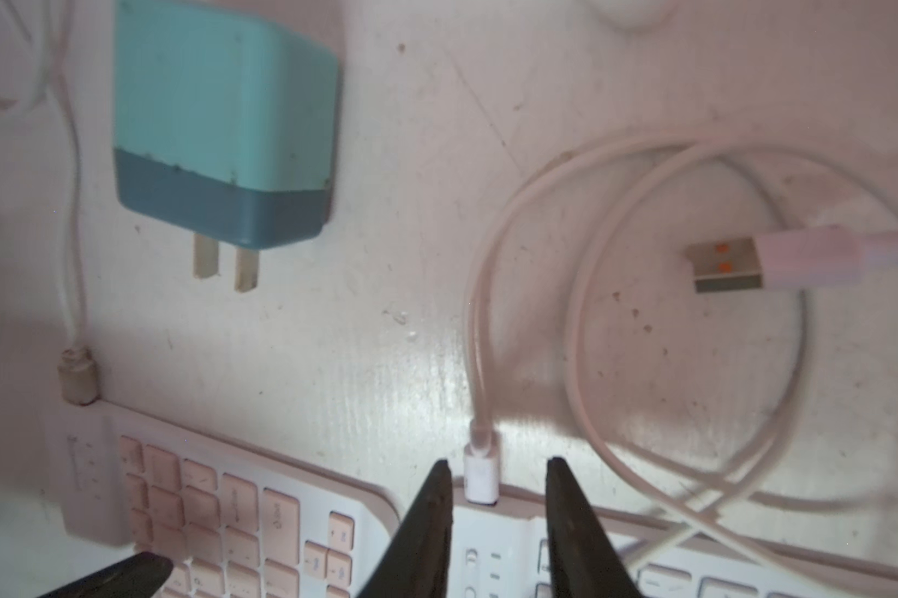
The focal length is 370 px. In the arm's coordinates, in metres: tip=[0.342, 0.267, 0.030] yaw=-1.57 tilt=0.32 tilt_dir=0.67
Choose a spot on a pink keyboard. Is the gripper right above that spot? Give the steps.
Pink keyboard: pixel (224, 514)
Where the gripper would land: (516, 437)
Error right in the picture ≈ -0.110 m
Error up in the picture ≈ -0.045 m
Picture right, in the arm's axes = (cos(yaw), sin(yaw)) = (cos(-1.57), sin(-1.57)) = (0.001, -1.000)
Picture up, in the arm's axes = (-sin(yaw), cos(yaw)) = (1.000, 0.001)
Move = error right * picture right + error up * picture up = -0.110 * (0.001, -1.000) + (-0.045) * (1.000, 0.001) = (-0.045, 0.110) m
Goal = tip + move = (0.342, 0.267) + (-0.045, 0.110) = (0.297, 0.377) m
Length of the move = sqrt((-0.045)^2 + 0.110^2) = 0.119 m
Lined up (within 0.02 m)? 0.119 >= 0.02, so no
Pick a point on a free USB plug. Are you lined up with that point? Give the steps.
Free USB plug: pixel (729, 264)
Where the gripper would land: (516, 437)
Error right in the picture ≈ 0.051 m
Error up in the picture ≈ 0.053 m
Picture right, in the arm's axes = (cos(yaw), sin(yaw)) = (cos(-1.57), sin(-1.57)) = (0.001, -1.000)
Picture up, in the arm's axes = (-sin(yaw), cos(yaw)) = (1.000, 0.001)
Move = error right * picture right + error up * picture up = 0.051 * (0.001, -1.000) + 0.053 * (1.000, 0.001) = (0.053, -0.051) m
Goal = tip + move = (0.342, 0.267) + (0.053, -0.051) = (0.395, 0.216) m
Length of the move = sqrt(0.053^2 + (-0.051)^2) = 0.074 m
Lined up (within 0.02 m)? 0.074 >= 0.02, so no
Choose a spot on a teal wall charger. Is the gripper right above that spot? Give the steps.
Teal wall charger: pixel (224, 114)
Where the gripper would land: (516, 437)
Error right in the picture ≈ -0.059 m
Error up in the picture ≈ 0.083 m
Picture right, in the arm's axes = (cos(yaw), sin(yaw)) = (cos(-1.57), sin(-1.57)) = (0.001, -1.000)
Picture up, in the arm's axes = (-sin(yaw), cos(yaw)) = (1.000, 0.001)
Move = error right * picture right + error up * picture up = -0.059 * (0.001, -1.000) + 0.083 * (1.000, 0.001) = (0.083, 0.059) m
Goal = tip + move = (0.342, 0.267) + (0.083, 0.059) = (0.425, 0.326) m
Length of the move = sqrt(0.083^2 + 0.059^2) = 0.102 m
Lined up (within 0.02 m)? 0.102 >= 0.02, so no
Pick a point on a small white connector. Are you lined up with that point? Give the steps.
Small white connector: pixel (480, 476)
Where the gripper would land: (516, 437)
Error right in the picture ≈ -0.010 m
Error up in the picture ≈ -0.011 m
Picture right, in the arm's axes = (cos(yaw), sin(yaw)) = (cos(-1.57), sin(-1.57)) = (0.001, -1.000)
Picture up, in the arm's axes = (-sin(yaw), cos(yaw)) = (1.000, 0.001)
Move = error right * picture right + error up * picture up = -0.010 * (0.001, -1.000) + (-0.011) * (1.000, 0.001) = (-0.011, 0.010) m
Goal = tip + move = (0.342, 0.267) + (-0.011, 0.010) = (0.331, 0.277) m
Length of the move = sqrt((-0.011)^2 + 0.010^2) = 0.015 m
Lined up (within 0.02 m)? 0.015 < 0.02, so yes
